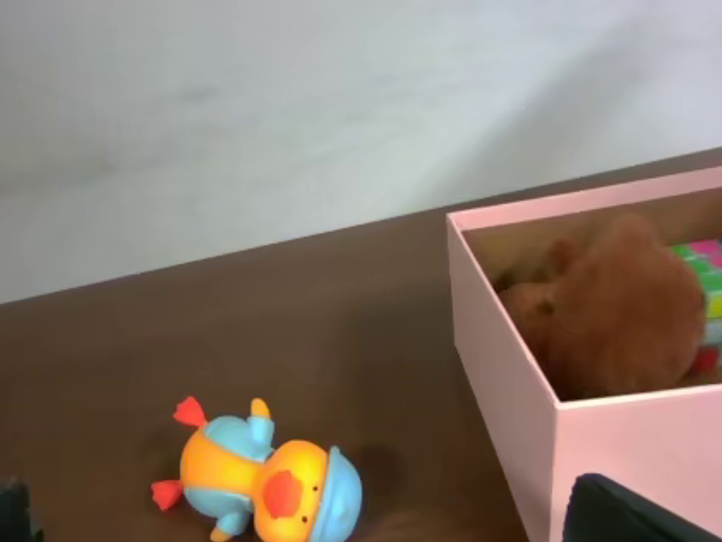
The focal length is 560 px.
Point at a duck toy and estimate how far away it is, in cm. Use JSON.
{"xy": [288, 487], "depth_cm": 26.0}
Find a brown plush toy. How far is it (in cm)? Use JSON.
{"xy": [607, 319], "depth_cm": 28.4}
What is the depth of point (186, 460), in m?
0.29
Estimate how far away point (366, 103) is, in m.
0.56
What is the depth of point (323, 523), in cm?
25.6
